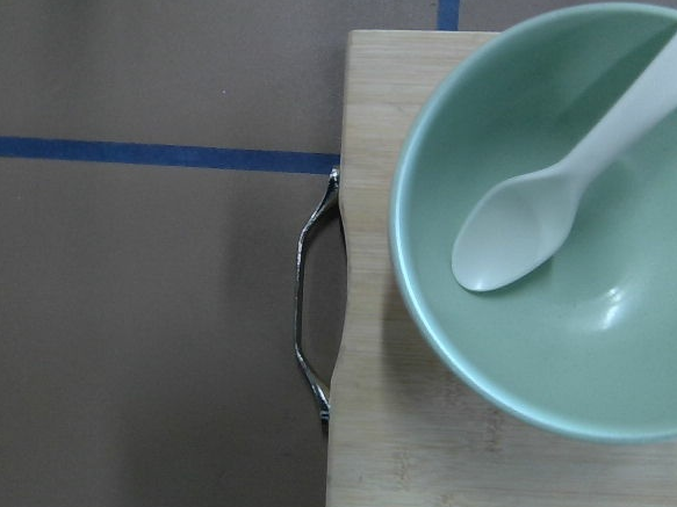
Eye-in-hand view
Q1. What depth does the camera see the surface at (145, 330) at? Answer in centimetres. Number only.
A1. 26.0

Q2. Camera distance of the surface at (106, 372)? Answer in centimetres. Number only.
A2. 26.0

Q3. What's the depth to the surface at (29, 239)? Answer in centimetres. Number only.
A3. 26.5

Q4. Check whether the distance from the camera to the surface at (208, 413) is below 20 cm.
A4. No

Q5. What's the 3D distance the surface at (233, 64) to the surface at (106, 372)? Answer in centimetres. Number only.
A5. 16.2

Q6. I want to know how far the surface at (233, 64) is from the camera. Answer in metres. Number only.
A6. 0.262

